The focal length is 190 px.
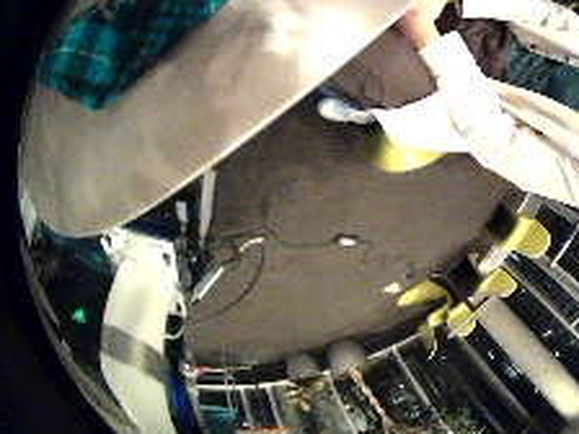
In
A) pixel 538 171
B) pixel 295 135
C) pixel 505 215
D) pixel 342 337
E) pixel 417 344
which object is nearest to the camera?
pixel 538 171

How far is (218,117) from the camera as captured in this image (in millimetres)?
131

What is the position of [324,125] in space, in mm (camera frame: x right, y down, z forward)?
(145, -432, 851)

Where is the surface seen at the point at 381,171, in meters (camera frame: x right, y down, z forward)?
(0.521, -0.258, 1.016)

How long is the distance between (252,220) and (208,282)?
1.898 feet

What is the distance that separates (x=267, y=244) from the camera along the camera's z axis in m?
1.24

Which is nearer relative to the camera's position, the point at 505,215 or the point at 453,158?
the point at 453,158

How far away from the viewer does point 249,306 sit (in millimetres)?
1633

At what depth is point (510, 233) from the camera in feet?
4.01

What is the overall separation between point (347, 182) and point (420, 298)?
193.6cm

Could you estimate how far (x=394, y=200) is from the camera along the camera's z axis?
1.15 m

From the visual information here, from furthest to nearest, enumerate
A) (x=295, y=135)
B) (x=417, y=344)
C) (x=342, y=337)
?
(x=417, y=344)
(x=342, y=337)
(x=295, y=135)

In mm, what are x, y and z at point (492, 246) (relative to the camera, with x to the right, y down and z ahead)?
(3122, 670, 1987)

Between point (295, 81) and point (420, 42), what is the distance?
329mm

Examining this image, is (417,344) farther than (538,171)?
Yes

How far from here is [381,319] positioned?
7.575 ft

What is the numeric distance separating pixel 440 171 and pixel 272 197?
3.766ft

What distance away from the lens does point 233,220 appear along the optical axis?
112.8cm

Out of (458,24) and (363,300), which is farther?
(363,300)

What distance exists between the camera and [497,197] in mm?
1321

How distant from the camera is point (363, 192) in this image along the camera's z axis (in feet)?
3.57

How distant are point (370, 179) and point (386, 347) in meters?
3.13

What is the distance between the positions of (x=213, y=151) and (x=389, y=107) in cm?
35.5
